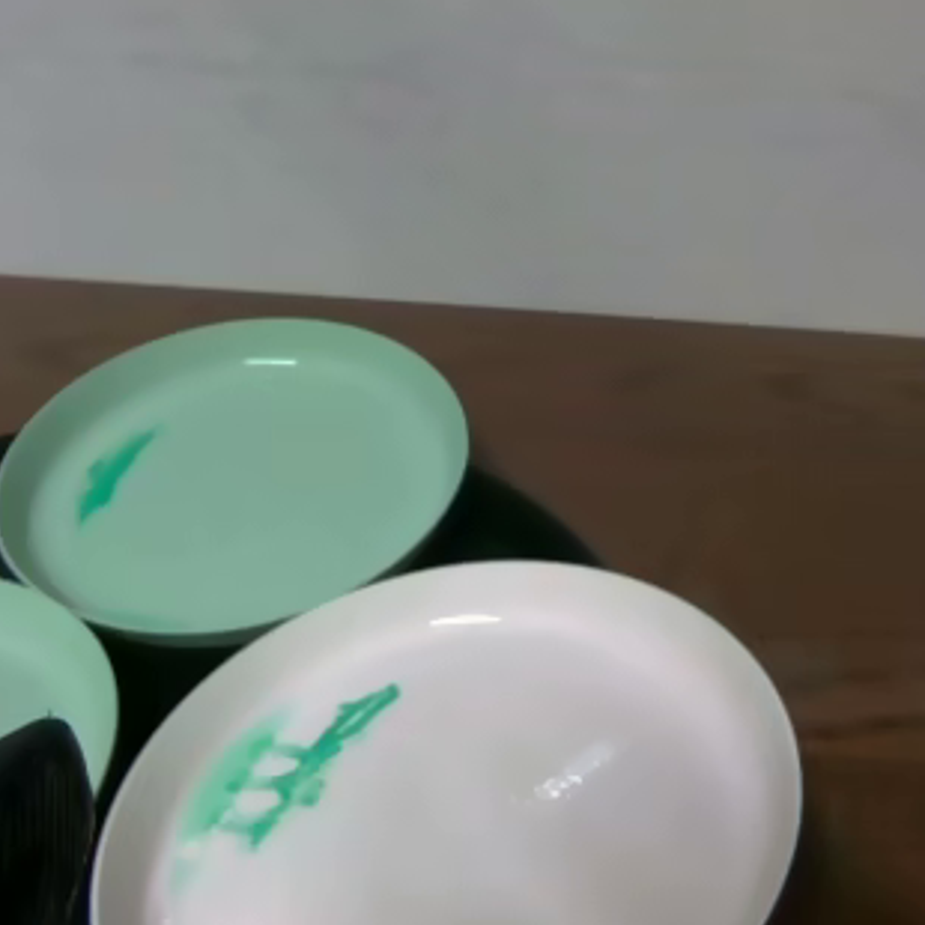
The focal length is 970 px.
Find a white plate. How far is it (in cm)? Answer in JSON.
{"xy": [508, 723], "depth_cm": 29.7}
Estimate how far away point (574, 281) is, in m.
0.60
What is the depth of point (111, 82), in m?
0.56
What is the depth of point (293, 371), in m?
0.45
